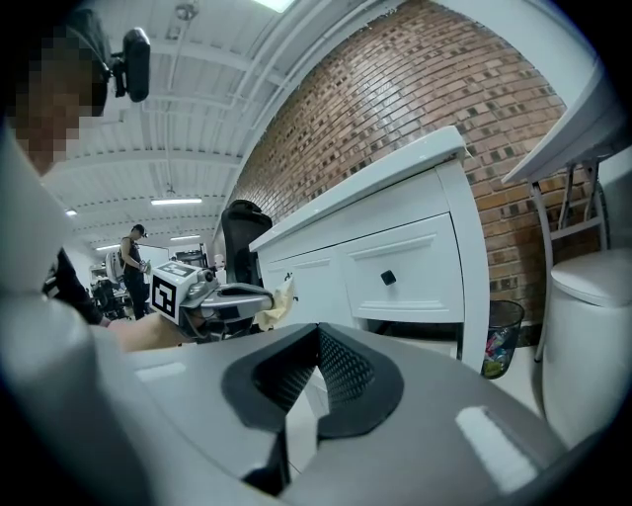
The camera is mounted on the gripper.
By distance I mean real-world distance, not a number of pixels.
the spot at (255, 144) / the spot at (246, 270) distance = 2.160 m
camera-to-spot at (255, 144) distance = 2.014 m
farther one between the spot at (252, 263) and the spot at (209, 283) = The spot at (252, 263)
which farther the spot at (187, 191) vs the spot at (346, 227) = The spot at (187, 191)
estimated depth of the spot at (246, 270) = 1.041 m
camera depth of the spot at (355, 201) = 0.371 m
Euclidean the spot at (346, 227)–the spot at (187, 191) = 4.949 m
